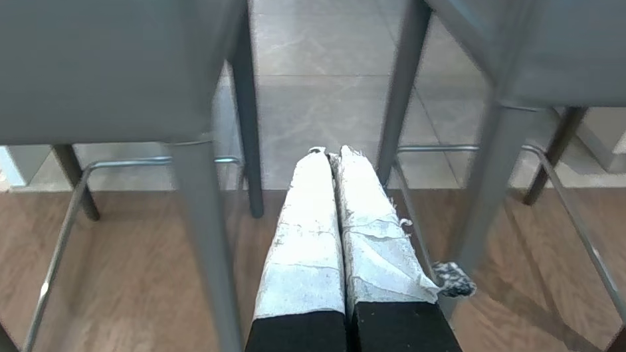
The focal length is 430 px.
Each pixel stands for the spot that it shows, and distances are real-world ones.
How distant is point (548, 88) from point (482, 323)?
0.567 metres

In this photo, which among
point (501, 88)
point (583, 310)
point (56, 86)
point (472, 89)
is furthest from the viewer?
point (472, 89)

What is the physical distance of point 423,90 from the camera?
147.3cm

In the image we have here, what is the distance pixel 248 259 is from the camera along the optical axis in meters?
0.929

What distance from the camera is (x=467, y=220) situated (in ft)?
1.728

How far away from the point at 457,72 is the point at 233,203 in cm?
96.7

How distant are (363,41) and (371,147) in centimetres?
68.1

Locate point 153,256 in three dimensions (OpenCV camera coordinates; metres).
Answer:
(-0.346, 0.175, 0.918)

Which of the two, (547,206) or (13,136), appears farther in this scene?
(547,206)

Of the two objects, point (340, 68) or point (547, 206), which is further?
point (340, 68)

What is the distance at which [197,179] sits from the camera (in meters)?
0.396

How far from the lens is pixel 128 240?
945 millimetres

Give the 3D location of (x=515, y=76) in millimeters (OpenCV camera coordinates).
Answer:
(186, -91, 410)

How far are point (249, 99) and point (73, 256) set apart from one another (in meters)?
0.530

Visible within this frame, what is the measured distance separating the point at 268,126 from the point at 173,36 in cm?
100.0

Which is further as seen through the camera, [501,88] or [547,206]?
[547,206]

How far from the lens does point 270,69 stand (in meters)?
1.554

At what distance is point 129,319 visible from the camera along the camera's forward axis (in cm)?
80.7

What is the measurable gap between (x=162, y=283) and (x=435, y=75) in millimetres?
1147

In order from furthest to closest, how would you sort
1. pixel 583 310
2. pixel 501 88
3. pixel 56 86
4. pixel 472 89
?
1. pixel 472 89
2. pixel 583 310
3. pixel 501 88
4. pixel 56 86

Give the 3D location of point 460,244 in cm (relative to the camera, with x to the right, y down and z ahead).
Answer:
(18.3, 8.6, 54.8)

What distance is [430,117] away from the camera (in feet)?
4.437

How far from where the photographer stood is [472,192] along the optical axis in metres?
0.511
